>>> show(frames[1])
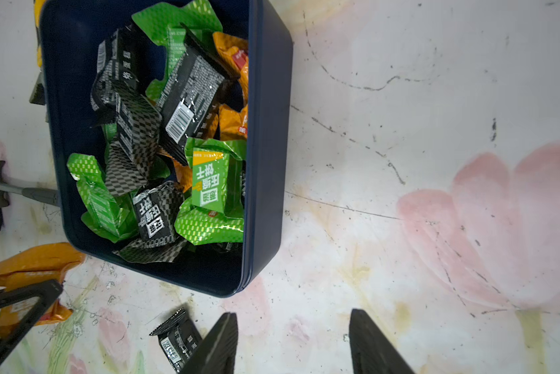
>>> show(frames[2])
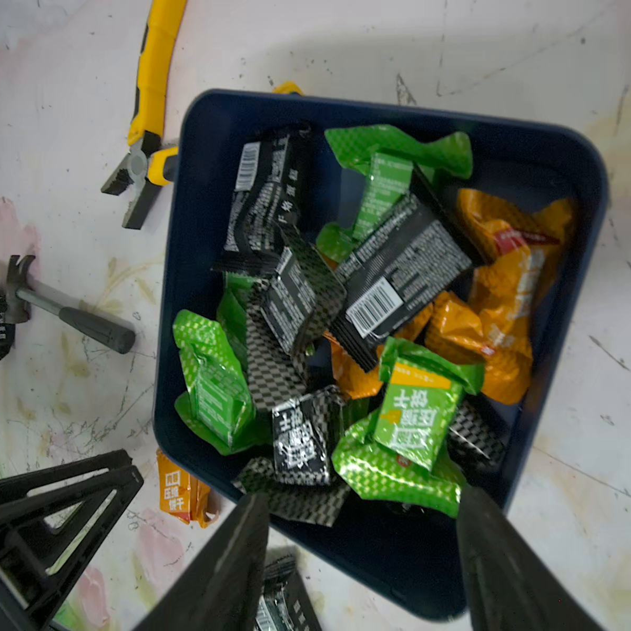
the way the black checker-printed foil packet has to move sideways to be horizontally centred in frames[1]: right.
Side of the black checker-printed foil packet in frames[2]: right.
